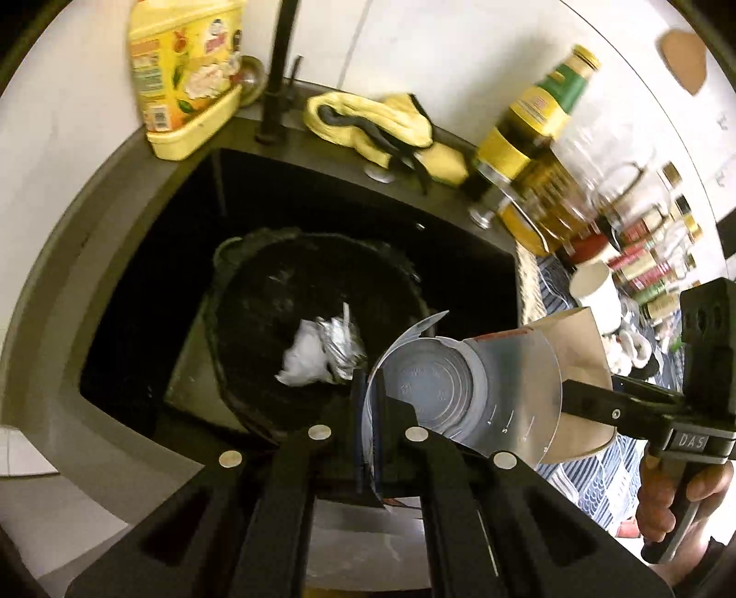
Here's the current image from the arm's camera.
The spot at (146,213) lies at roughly 20.6 cm from the camera.
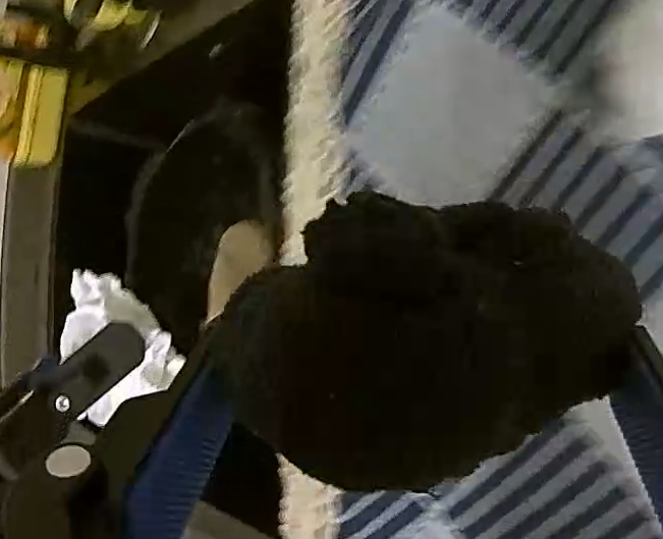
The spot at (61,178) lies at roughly 60.9 cm from the camera.
